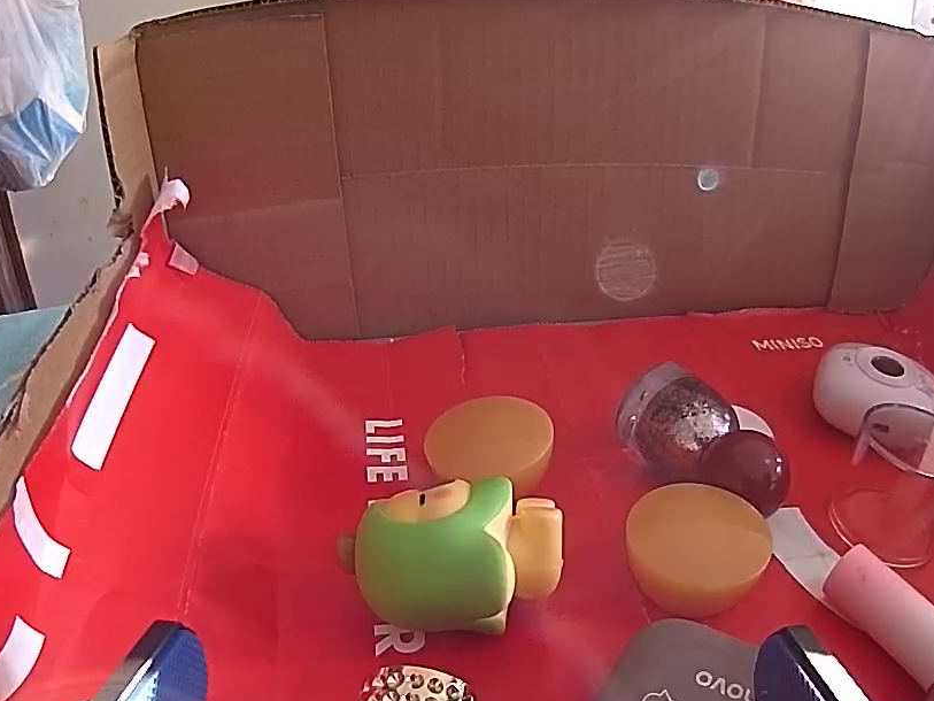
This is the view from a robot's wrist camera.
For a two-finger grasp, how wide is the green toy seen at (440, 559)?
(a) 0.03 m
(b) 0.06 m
(a)
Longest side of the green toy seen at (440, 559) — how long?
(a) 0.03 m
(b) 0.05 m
(b)
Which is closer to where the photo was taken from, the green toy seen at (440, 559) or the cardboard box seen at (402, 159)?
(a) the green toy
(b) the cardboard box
(a)
